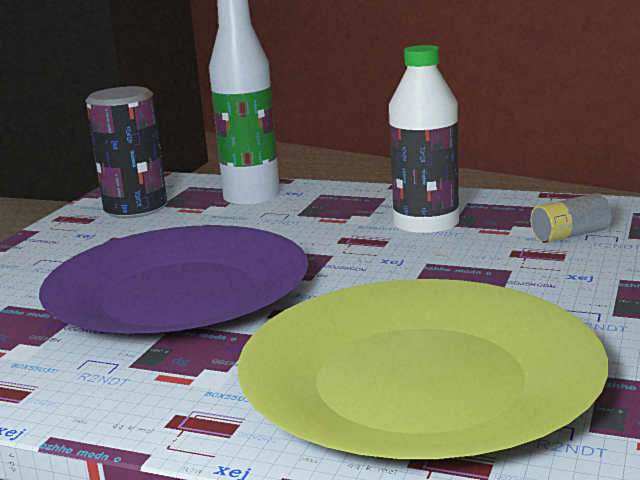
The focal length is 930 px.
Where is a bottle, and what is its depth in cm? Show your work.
Pixel: (424, 146)
Endpoints: (422, 46), (425, 232)
Span in the image = sqrt((425 - 422)^2 + (232 - 46)^2) = 186 px
True span: about 16.6 cm
Distance from the camera = focal length * true span / span in the image = 930 * 16.6 / 186 = 83.0 cm
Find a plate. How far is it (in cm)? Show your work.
Pixel: (173, 279)
Endpoints: (39, 299), (307, 259)
Span in the image = sqrt((307 - 39)^2 + (299 - 259)^2) = 271 px
True span: about 21.1 cm
Distance from the camera = focal length * true span / span in the image = 930 * 21.1 / 271 = 72.4 cm
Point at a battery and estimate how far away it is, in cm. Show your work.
Pixel: (570, 217)
Endpoints: (531, 226), (610, 209)
Span in the image = sqrt((610 - 531)^2 + (226 - 209)^2) = 81 px
True span: about 6.9 cm
Distance from the camera = focal length * true span / span in the image = 930 * 6.9 / 81 = 79.2 cm
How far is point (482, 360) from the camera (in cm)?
61.8
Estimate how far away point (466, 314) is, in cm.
67.0
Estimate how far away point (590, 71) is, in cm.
338.4
